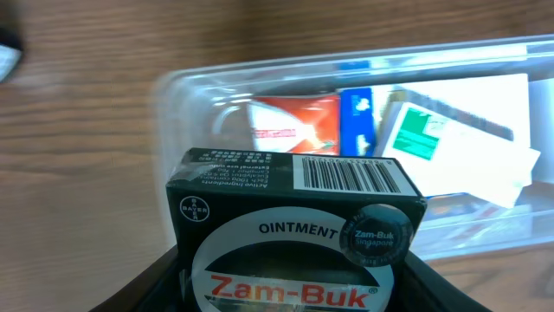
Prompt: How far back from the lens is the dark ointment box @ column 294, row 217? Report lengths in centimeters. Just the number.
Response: 6.5

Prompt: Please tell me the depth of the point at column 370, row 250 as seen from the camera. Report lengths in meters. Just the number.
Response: 0.068

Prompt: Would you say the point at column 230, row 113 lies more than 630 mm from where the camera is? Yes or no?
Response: No.

